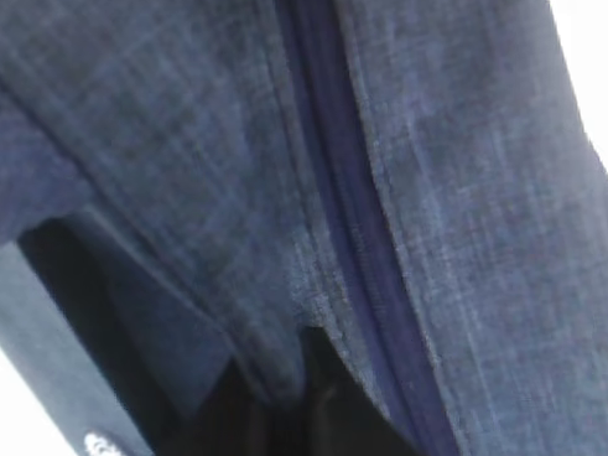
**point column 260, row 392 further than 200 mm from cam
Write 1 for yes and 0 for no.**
0

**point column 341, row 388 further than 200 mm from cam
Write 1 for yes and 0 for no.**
0

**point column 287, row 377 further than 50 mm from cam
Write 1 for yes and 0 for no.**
1

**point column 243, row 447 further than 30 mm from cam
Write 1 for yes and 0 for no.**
1

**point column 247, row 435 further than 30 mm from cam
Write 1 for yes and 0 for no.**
1

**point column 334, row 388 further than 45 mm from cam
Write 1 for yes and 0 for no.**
1

